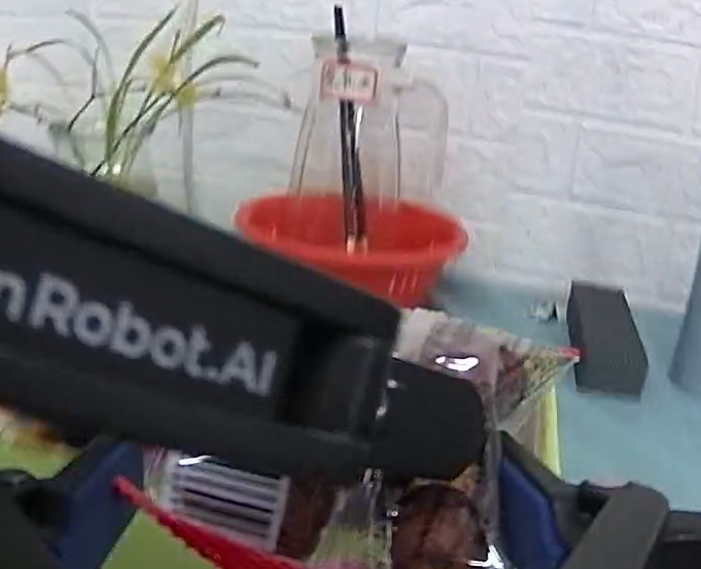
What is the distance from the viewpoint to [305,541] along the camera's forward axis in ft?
0.45

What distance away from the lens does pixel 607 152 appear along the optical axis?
64.8 cm

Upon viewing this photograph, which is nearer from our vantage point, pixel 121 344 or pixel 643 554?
pixel 121 344

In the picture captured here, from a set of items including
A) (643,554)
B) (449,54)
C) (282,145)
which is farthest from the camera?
(282,145)

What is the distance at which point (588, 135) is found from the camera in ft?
2.13

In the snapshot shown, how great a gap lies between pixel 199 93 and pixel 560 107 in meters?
0.31

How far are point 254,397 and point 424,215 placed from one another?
0.61 metres

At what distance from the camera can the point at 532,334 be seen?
612mm

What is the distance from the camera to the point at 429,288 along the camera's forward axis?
2.018 feet

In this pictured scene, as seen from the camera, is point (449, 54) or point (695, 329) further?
point (449, 54)

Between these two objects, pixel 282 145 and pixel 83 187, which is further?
pixel 282 145

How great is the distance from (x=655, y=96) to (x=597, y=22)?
0.08 meters

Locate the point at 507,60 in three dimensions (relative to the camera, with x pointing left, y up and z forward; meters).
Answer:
(-0.140, 0.196, 0.646)

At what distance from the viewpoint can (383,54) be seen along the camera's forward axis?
0.59 m

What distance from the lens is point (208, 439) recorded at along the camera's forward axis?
6.3 centimetres

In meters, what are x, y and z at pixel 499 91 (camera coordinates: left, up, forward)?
(-0.133, 0.171, 0.658)

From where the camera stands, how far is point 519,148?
0.67m

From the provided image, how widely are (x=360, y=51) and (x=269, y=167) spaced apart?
0.19 meters

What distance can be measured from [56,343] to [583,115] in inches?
25.61

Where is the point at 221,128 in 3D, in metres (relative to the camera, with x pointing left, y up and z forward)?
(0.127, 0.155, 0.742)

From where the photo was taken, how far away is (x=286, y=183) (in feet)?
2.43

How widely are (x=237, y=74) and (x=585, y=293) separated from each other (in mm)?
381

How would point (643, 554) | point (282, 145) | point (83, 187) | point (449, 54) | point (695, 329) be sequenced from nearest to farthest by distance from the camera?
1. point (83, 187)
2. point (643, 554)
3. point (695, 329)
4. point (449, 54)
5. point (282, 145)
